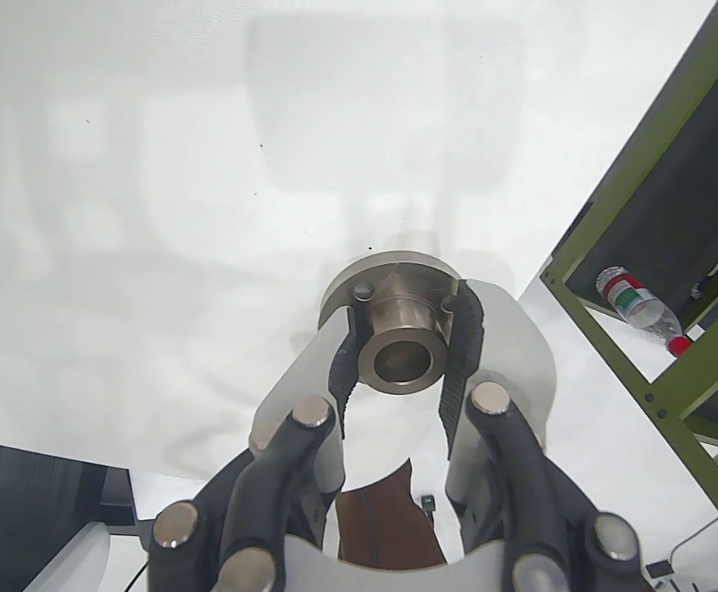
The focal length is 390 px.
Input: Quick one: the flanged metal bushing @ (x=396, y=358) or the small bottle @ (x=641, y=308), which is farther out from the camera? Answer in a sentence.
Output: From the camera's viewpoint, the farther of the small bottle @ (x=641, y=308) and the flanged metal bushing @ (x=396, y=358) is the small bottle.
Input: Is the point at (x=674, y=552) less than 390 centimetres from the camera?
Output: yep
Input: Which is at less depth: the point at (x=714, y=581) or the point at (x=245, y=388)? Answer in a sentence.
Output: Checking the point at (x=714, y=581) against the point at (x=245, y=388), the one with less depth is the point at (x=245, y=388).
Input: i need the depth for the point at (x=123, y=306)
[cm] Answer in a sentence.
Output: In camera coordinates, the point at (x=123, y=306) has a depth of 13.6 centimetres.
Input: Range to the point at (x=274, y=221), in cm? Answer in a sentence.
Output: The point at (x=274, y=221) has a depth from the camera of 11.9 centimetres.
